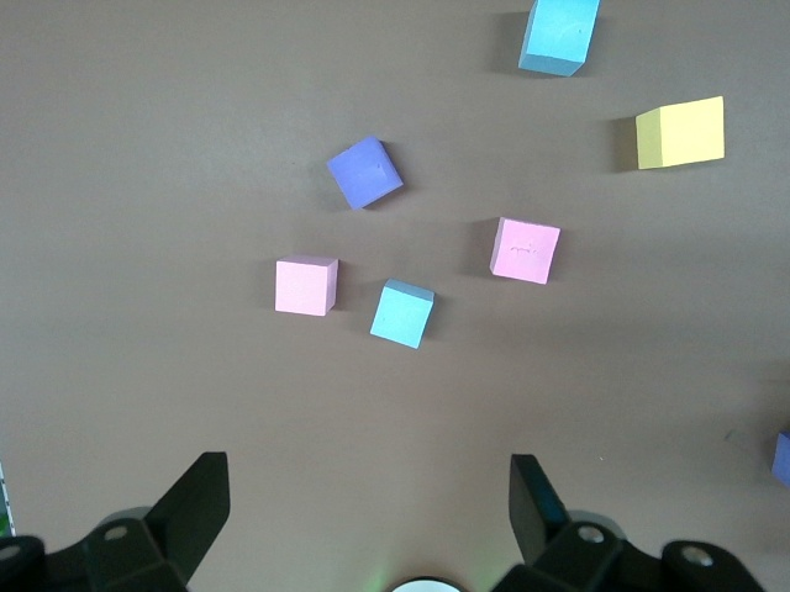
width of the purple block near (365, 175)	6 centimetres
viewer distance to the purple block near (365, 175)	53 centimetres
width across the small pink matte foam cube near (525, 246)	6 centimetres
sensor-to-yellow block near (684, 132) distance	48 centimetres
